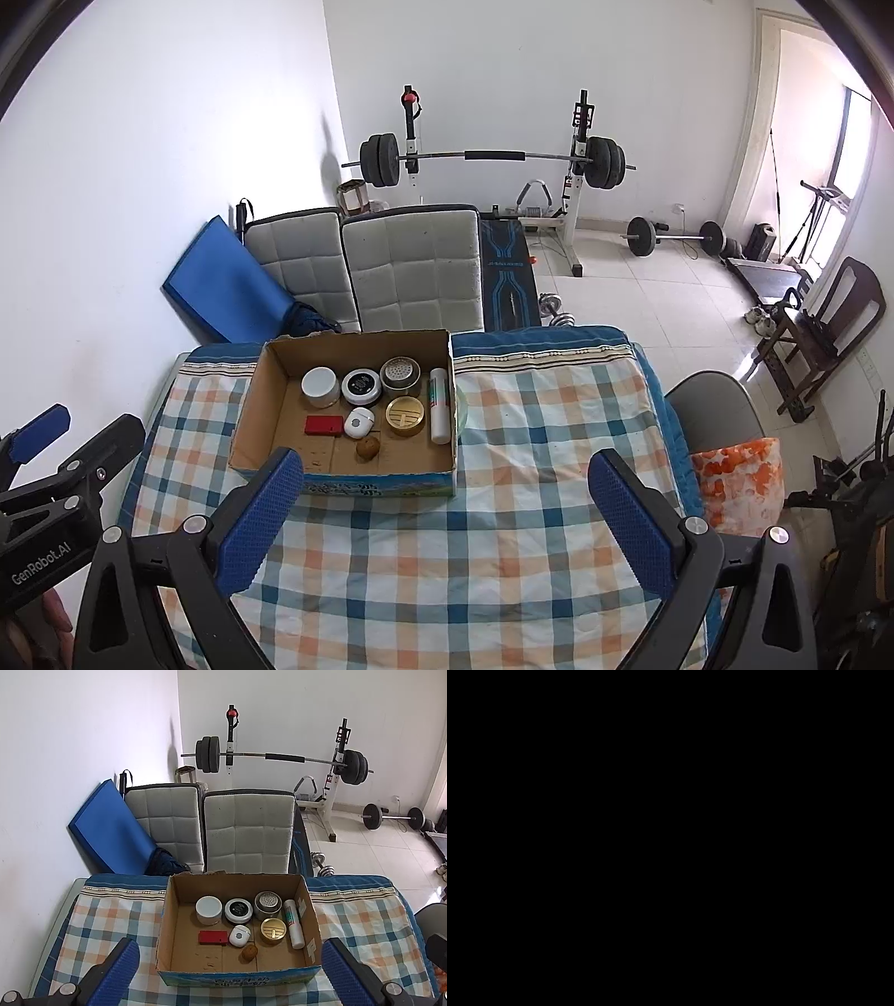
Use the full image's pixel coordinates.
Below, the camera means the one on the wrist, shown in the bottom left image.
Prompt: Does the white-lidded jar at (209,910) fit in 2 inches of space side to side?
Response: no

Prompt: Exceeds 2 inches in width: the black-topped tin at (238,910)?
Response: yes

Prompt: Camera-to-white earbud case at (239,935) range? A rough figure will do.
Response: 22 inches

